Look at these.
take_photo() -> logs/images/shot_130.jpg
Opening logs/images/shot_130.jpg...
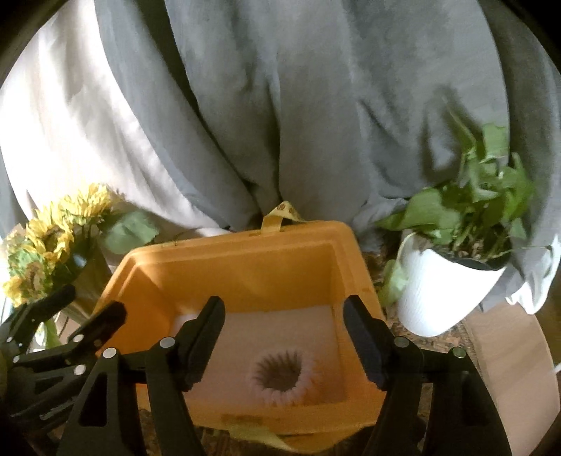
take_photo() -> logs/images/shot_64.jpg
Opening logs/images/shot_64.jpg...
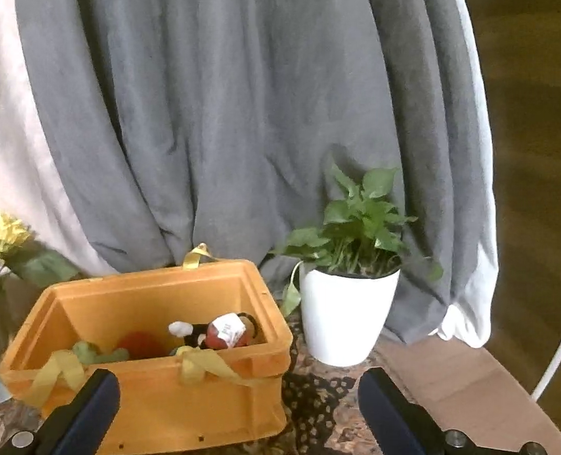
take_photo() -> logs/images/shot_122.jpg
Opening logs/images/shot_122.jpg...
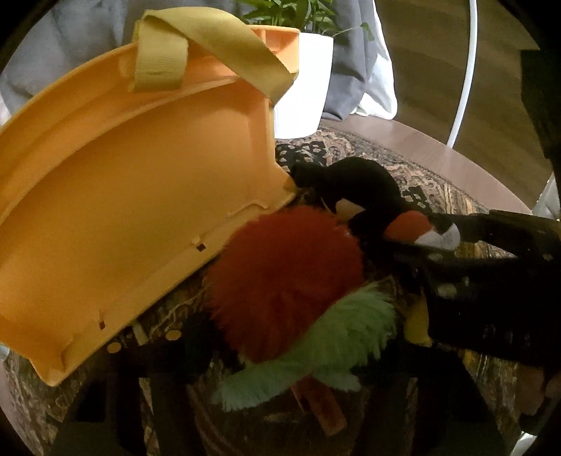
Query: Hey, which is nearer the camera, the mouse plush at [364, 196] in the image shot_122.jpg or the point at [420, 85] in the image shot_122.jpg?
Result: the mouse plush at [364, 196] in the image shot_122.jpg
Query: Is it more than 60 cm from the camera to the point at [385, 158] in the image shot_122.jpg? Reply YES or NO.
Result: NO
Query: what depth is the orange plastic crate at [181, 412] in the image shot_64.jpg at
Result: ~27.3 cm
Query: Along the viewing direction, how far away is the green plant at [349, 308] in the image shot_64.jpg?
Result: ~38.8 cm
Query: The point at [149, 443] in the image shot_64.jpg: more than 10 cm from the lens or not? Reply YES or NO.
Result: YES
